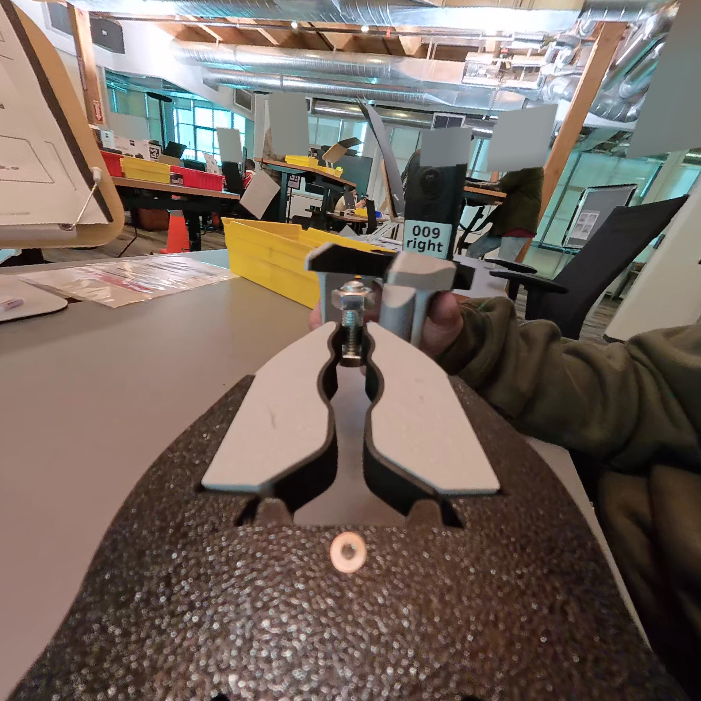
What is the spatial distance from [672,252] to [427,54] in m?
4.51

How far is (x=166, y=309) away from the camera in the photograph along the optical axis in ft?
1.32

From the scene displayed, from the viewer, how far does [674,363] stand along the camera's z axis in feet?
0.87

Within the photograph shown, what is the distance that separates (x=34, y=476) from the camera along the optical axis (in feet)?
0.56

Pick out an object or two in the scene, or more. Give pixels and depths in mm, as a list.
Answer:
- document stand [49, 152]: 290 mm
- yellow bin [273, 261]: 523 mm
- olive sleeve [569, 387]: 280 mm
- hex nut [351, 299]: 124 mm
- plastic sleeve [133, 279]: 479 mm
- black office chair [606, 258]: 1041 mm

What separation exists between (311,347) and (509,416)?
26.0cm

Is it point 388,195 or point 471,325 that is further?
point 388,195

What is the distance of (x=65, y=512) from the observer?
15.7cm

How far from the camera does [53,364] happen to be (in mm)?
262

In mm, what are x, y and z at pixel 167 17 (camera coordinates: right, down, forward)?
(-2846, -5178, 4571)

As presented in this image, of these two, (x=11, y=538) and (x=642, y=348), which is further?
(x=642, y=348)

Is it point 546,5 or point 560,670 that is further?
point 546,5

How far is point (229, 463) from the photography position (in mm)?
67

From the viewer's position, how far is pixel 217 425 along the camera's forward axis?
7.7 cm

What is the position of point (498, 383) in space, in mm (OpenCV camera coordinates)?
(142, 31, 283)

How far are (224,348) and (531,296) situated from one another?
40.48 inches

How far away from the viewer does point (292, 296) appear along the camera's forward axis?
1.717 feet

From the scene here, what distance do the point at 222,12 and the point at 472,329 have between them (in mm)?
5395
